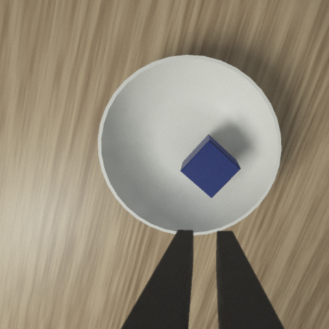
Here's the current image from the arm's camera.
the block at [210, 167] distance (gripper tips): 0.14 m.
the bowl at [173, 128] above/below tool axis (wrist cam): Up by 0.03 m.
